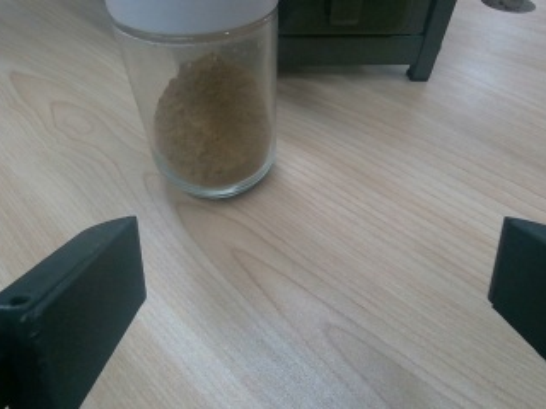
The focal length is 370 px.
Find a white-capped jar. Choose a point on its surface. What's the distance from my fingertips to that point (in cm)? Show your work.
Where the fingertips would meet: pixel (312, 225), depth ≈ 11.2 cm
White-capped jar: pixel (212, 109), depth ≈ 14.7 cm
Forward = object depth − fingertip depth = 14.7 − 11.2 = 3.5 cm
Right of the fingertips ≈ -3.7 cm
Down from the fingertips ≈ -4.4 cm
Total distance = √(forward² + right² + down²) = √(3.5² + (-3.7)² + (-4.4)²) = 6.7 cm
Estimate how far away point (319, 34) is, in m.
0.238
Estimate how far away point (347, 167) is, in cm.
20.3
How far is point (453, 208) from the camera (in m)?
0.184
